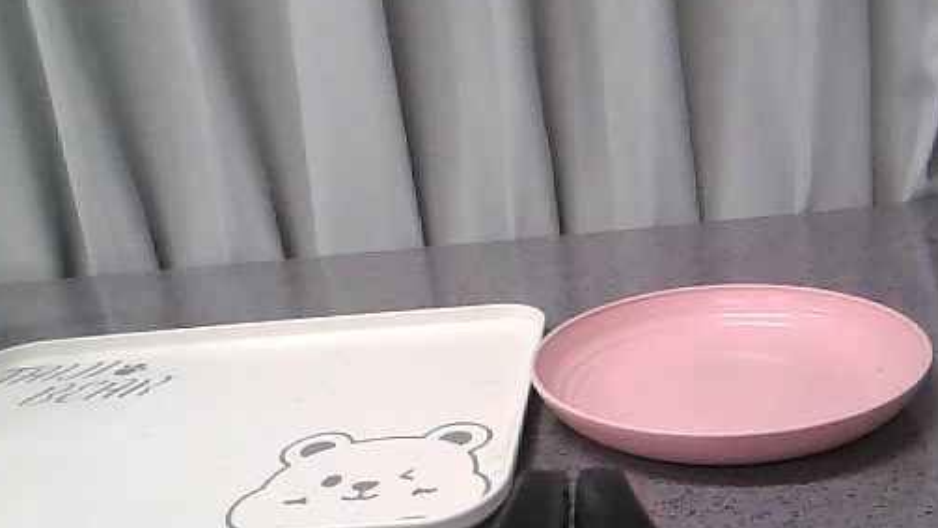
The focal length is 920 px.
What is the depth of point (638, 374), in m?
0.500
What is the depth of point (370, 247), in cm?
86.4
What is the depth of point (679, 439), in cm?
38.4
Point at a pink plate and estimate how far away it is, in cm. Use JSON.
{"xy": [700, 374], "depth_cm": 49.4}
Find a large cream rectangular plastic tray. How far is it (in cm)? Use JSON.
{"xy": [364, 428], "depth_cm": 47.7}
